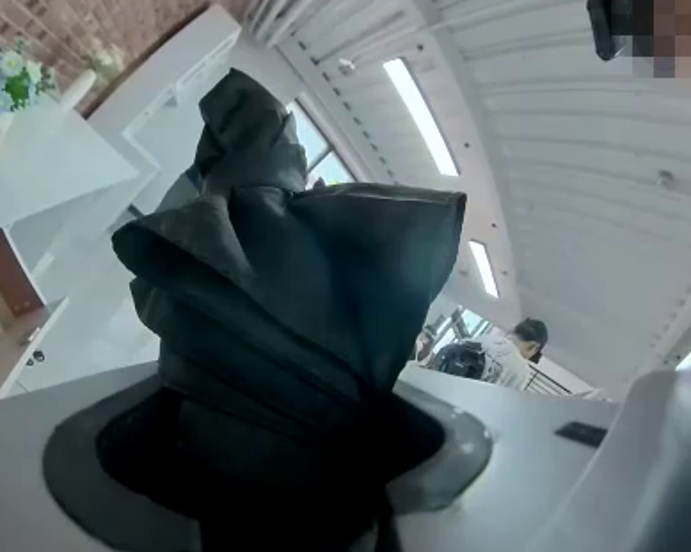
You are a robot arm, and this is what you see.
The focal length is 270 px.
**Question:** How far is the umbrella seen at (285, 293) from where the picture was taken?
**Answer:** It's roughly 7.6 centimeters from the lens.

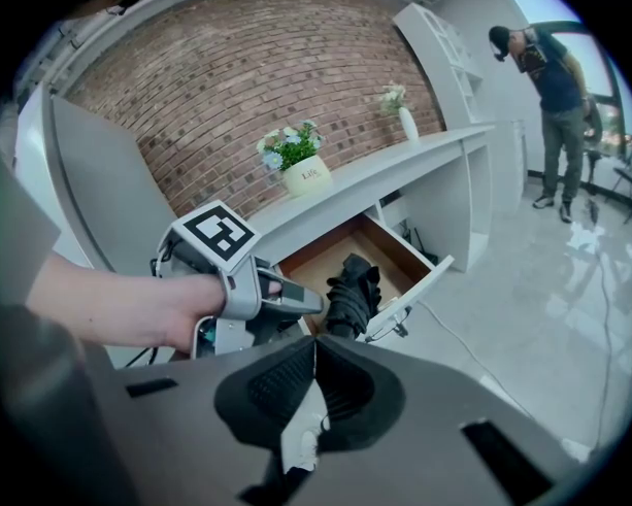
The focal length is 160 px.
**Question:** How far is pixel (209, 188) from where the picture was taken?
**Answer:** It's roughly 66.7 centimeters from the lens.

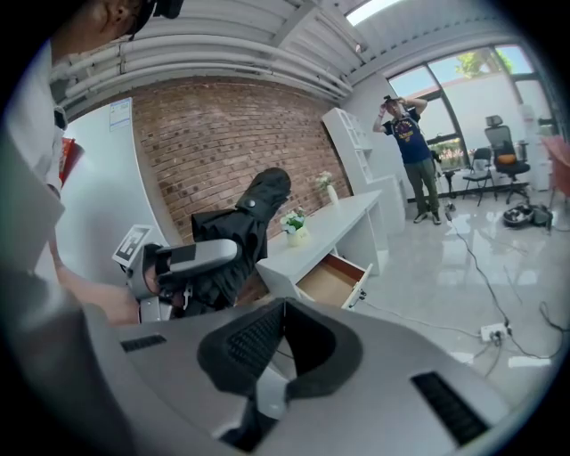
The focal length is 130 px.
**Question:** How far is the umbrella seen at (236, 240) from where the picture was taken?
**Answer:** It's roughly 14.9 centimeters from the lens.

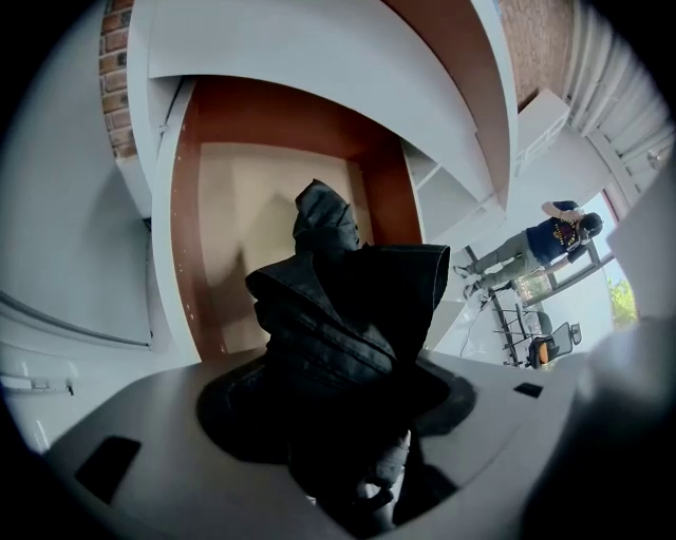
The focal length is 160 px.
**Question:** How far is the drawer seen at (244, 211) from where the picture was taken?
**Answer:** It's roughly 17.4 centimeters from the lens.

